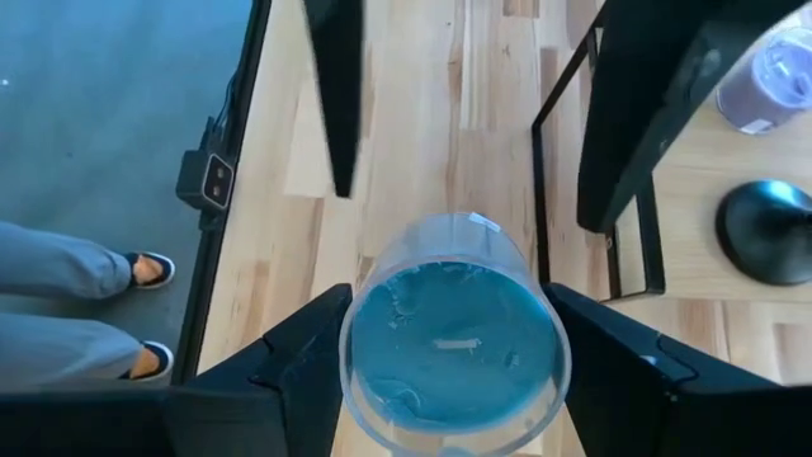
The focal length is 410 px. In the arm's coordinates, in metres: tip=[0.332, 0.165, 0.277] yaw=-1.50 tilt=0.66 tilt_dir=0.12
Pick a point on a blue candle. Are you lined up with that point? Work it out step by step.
Blue candle: pixel (453, 337)
Going straight down, the gripper lands at: (453, 298)
Error right in the image ≈ -0.001 m
Error up in the image ≈ -0.011 m
Image right, in the arm's axes = (cos(yaw), sin(yaw)) = (cos(-1.50), sin(-1.50)) = (0.071, -0.997)
Image up, in the arm's axes = (-sin(yaw), cos(yaw)) = (0.997, 0.071)
Move = error right × image right + error up × image up = -0.001 × (0.071, -0.997) + (-0.011) × (0.997, 0.071) = (-0.011, 0.000) m
Target = tip + move = (0.332, 0.165) + (-0.011, 0.000) = (0.321, 0.165) m
Length of the move = √((-0.011)² + 0.000²) = 0.011 m
Lined up (within 0.02 m)? 0.011 < 0.02, so yes
